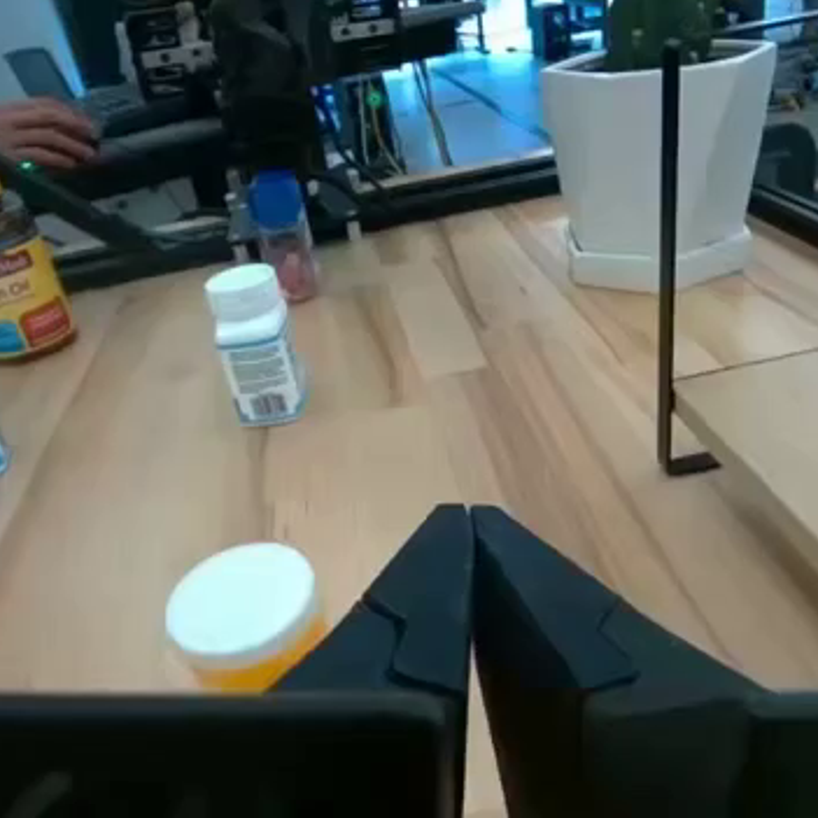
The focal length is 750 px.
Is the white cap at (x=245, y=607) to the gripper's left or to its right?
Answer: left
Looking through the wrist camera, do I go up or down to face the white cap at (x=245, y=607) head-on?
Answer: down
How much approach distance remains between the fingertips and the white cap at (x=245, y=607)? [metres] Digits only.
Answer: 0.086
